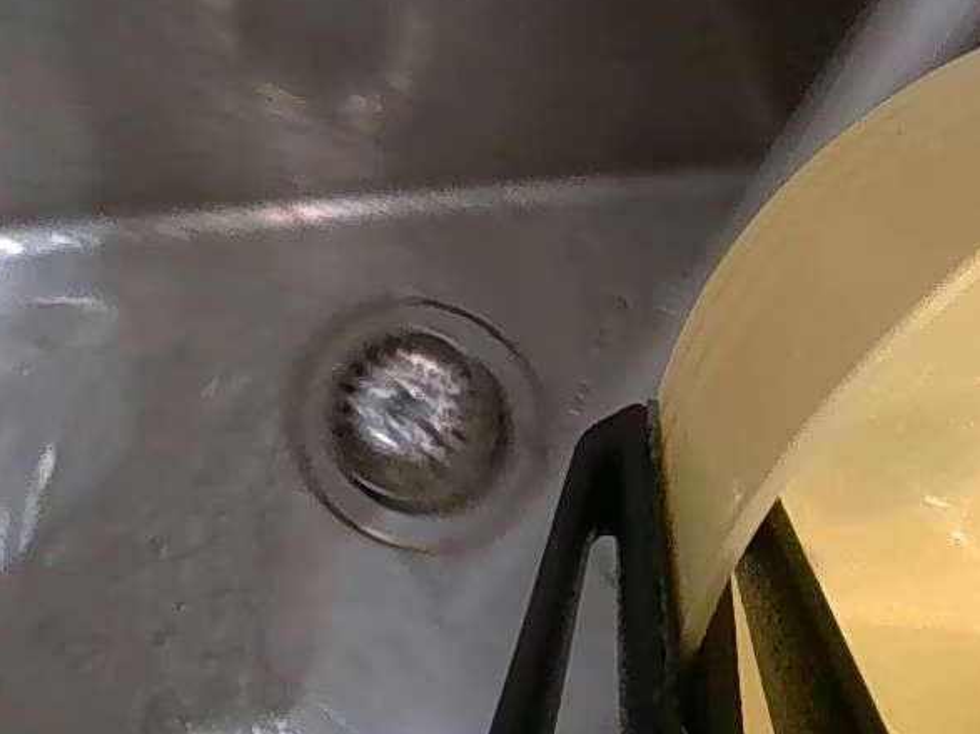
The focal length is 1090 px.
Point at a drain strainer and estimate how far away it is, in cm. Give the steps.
Location: (416, 404)
Edge pixels: (416, 301), (416, 547)
Span in pixels = 547 - 301 = 246 px
Physical span ≈ 11.8 cm
Depth = focal length * physical span / span in pixels = 1090 * 11.8 / 246 = 52.3 cm
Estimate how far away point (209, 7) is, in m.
0.362
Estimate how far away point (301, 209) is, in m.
0.500
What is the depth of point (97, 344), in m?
0.464
